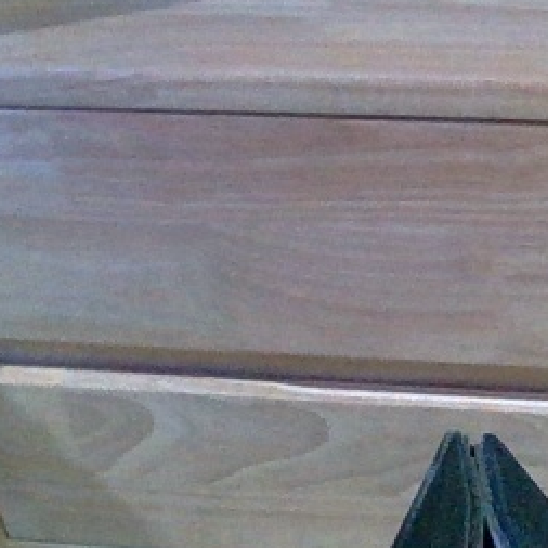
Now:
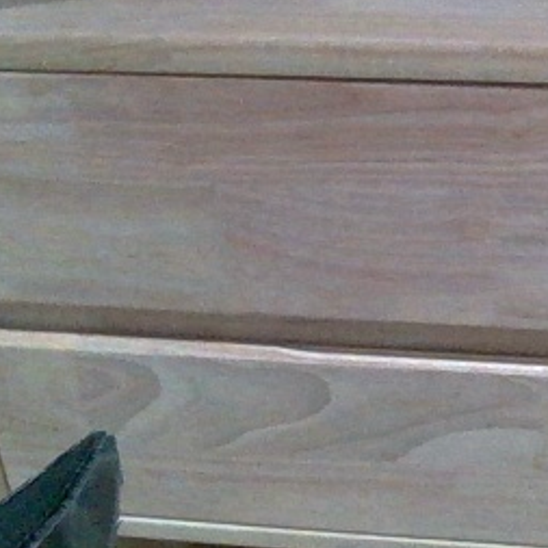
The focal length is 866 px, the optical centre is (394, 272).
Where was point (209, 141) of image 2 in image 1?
[198, 179]
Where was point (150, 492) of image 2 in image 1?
[144, 525]
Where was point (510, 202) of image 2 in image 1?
[514, 241]
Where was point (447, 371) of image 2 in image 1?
[449, 408]
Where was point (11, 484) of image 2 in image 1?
[4, 516]
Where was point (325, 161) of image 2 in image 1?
[321, 199]
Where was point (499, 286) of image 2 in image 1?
[503, 325]
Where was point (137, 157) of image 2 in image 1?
[124, 194]
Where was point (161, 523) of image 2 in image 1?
out of view
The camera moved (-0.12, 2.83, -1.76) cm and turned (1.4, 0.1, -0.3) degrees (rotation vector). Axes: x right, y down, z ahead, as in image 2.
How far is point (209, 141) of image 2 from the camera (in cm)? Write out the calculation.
Match in image 1: (198, 179)
Lens distortion: small
Corrected for the turn = (198, 179) rotated by (-1.4, -0.1, 0.3) degrees = (197, 199)
Parallax in y = 199 - 141 = 58 px
Pixels from centre = 199 - 272 = -73 px
Depth = (focal length * move down - pixels from centre * move ahead) / parallax = (866 * 2.83 - (-73) * (-1.76)) / 58 = (2450.78 - 128.48) / 58 = 2322.3 / 58 = 40.0 cm
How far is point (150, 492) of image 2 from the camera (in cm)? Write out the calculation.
Match in image 1: (144, 525)
Lens distortion: small
Corrected for the turn = (144, 525) rotated by (-1.4, -0.1, 0.3) degrees = (139, 547)
Parallax in y = 547 - 492 = 55 px
Pixels from centre = 547 - 272 = 275 px
Depth = (focal length * move down - pixels from centre * move ahead) / parallax = (866 * 2.83 - 275 * (-1.76)) / 55 = (2450.78 - (-484)) / 55 = 2934.78 / 55 = 53.4 cm
